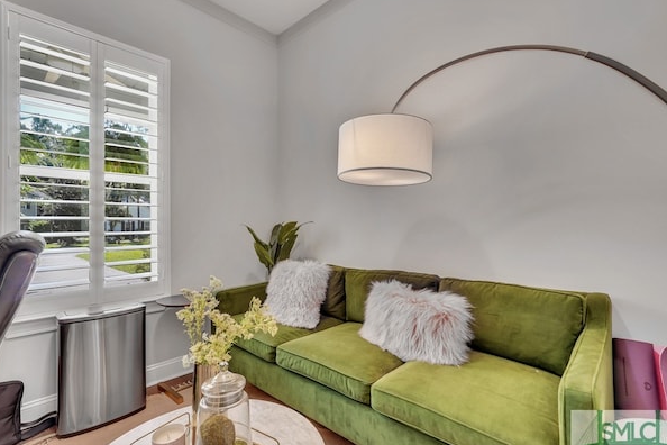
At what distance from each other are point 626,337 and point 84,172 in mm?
3234

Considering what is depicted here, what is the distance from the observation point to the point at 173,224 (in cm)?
258

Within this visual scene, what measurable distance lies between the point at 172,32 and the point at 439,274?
2.79 metres

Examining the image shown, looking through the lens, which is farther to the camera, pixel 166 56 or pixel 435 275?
pixel 166 56

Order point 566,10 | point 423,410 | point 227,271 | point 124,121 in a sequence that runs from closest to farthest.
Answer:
point 423,410, point 566,10, point 124,121, point 227,271

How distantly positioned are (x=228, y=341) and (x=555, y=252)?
1767 millimetres

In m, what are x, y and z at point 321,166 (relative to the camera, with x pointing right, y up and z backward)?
(-0.11, 0.50, -2.96)

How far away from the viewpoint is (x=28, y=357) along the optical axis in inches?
76.2

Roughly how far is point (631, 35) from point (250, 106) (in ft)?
8.98

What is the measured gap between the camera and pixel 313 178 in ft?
9.94

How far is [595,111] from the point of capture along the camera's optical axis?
1719mm

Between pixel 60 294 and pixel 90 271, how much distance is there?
204 mm

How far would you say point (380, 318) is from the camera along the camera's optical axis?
1918 millimetres

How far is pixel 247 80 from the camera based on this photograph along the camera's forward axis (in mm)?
3119

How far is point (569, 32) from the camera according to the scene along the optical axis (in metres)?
1.79

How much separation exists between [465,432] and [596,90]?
176 cm

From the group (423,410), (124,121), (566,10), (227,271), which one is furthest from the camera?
(227,271)

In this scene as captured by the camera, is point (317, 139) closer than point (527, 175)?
No

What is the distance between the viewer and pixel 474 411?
127cm

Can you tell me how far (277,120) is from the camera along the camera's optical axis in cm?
338

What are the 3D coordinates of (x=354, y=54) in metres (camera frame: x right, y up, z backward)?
(0.17, 1.41, -2.75)

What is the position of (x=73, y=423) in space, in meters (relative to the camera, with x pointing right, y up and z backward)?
(-1.50, -1.16, -1.87)

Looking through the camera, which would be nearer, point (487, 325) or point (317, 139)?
point (487, 325)
